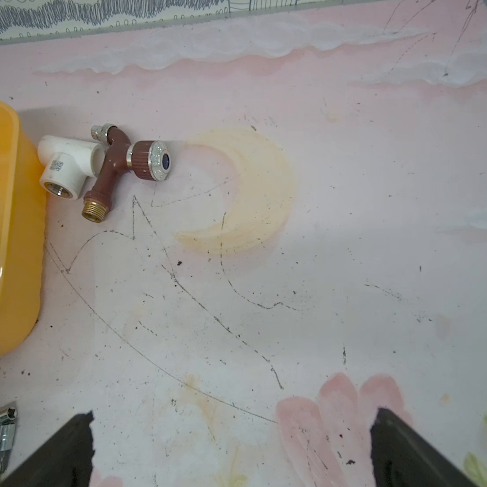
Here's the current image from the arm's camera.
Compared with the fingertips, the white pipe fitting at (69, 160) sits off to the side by 7 in to the left.
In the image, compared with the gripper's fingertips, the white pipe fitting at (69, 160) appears higher.
